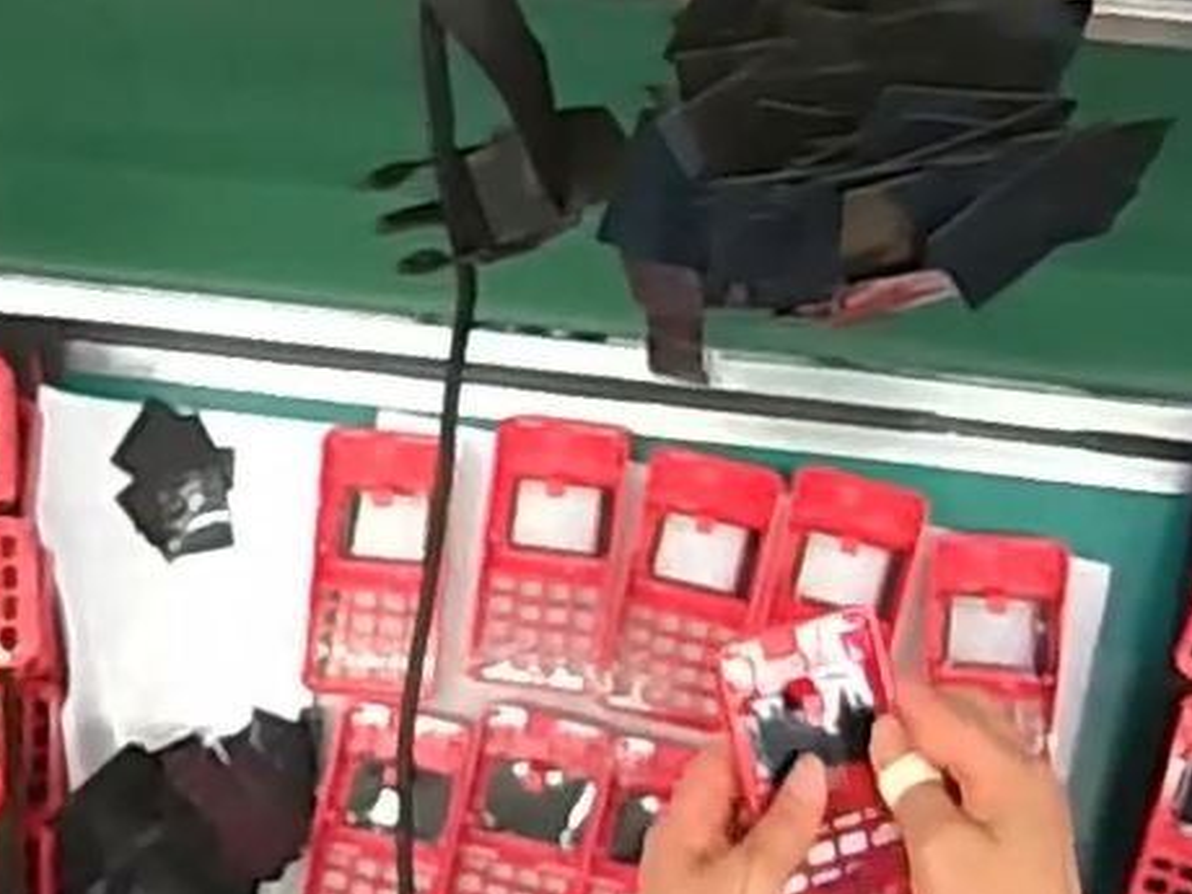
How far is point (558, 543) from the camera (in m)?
0.74
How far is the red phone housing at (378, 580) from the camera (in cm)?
75.3
